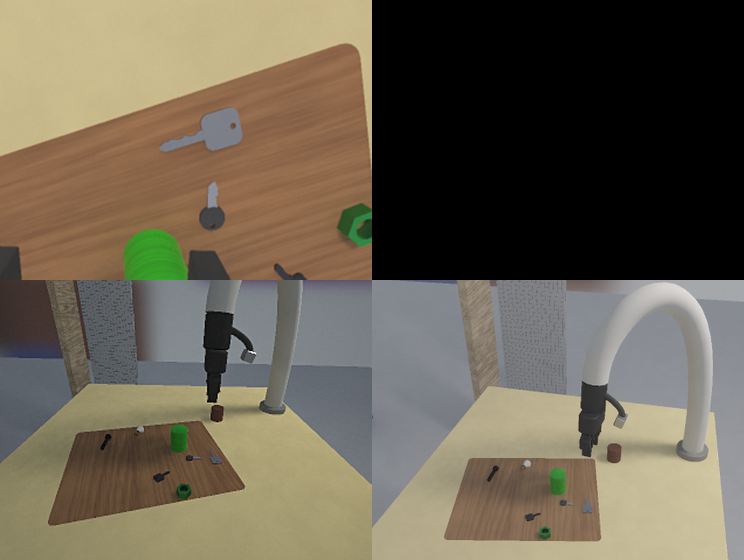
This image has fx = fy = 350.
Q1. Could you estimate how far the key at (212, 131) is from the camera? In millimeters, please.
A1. 232 millimetres from the camera.

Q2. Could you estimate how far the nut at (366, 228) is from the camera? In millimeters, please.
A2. 274 millimetres from the camera.

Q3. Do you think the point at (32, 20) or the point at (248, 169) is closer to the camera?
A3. Pretty sure it's the point at (32, 20).

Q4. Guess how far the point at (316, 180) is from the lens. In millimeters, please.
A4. Roughly 261 millimetres from the viewpoint.

